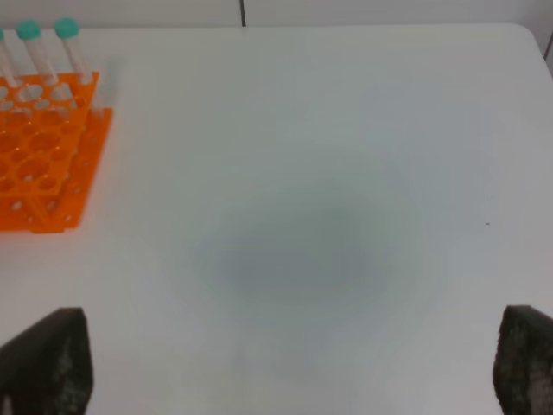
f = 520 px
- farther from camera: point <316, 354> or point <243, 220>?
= point <243, 220>
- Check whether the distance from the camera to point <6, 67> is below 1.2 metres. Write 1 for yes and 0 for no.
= 1
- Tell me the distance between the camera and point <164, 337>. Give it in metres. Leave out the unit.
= 0.404
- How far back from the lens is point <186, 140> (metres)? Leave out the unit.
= 0.549
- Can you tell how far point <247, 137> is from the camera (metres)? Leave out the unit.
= 0.549
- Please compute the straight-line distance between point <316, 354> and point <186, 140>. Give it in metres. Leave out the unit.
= 0.269
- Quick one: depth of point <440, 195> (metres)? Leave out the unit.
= 0.489
